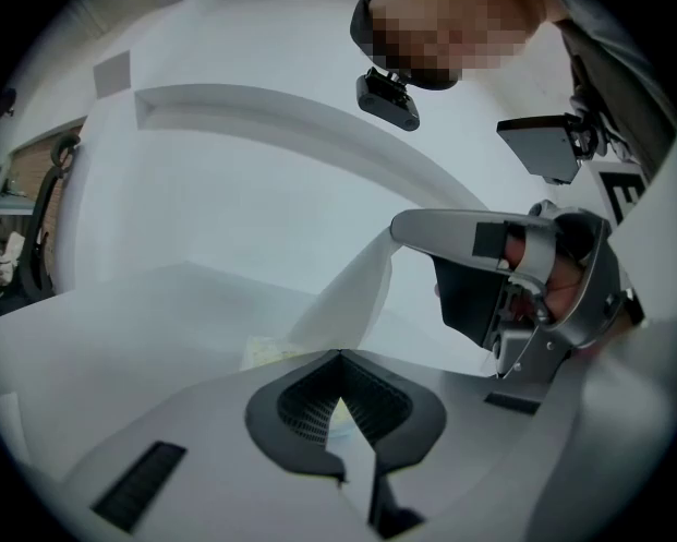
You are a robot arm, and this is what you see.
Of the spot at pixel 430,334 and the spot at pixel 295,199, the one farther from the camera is the spot at pixel 430,334.
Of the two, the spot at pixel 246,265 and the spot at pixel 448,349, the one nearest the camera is the spot at pixel 246,265.
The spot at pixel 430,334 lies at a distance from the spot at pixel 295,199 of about 116.5 centimetres.
